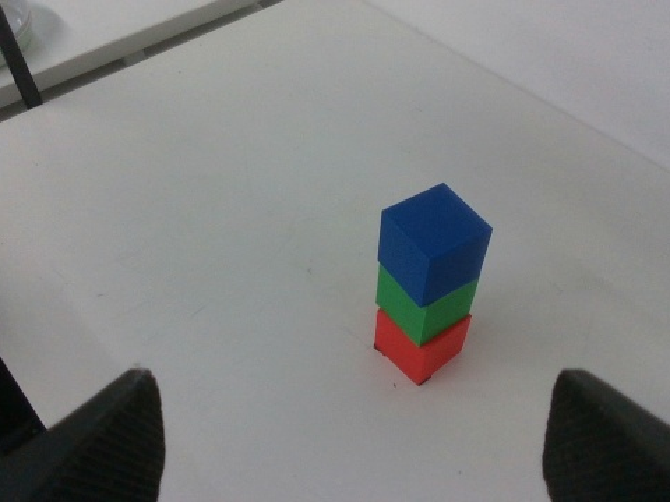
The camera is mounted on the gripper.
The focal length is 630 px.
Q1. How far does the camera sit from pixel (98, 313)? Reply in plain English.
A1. Depth: 20.3 inches.

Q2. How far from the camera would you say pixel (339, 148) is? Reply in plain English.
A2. Somewhere near 26.1 inches.

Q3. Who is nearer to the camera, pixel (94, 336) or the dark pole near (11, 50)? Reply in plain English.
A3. I'd say pixel (94, 336).

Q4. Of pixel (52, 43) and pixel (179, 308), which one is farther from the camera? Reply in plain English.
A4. I'd go with pixel (52, 43).

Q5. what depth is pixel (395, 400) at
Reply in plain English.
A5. 18.6 inches or so.

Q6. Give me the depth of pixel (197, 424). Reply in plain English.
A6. Close to 18.0 inches.

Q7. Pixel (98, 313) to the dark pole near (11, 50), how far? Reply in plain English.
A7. Close to 12.4 inches.

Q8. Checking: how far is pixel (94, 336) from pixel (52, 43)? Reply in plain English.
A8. The distance is about 17.8 inches.

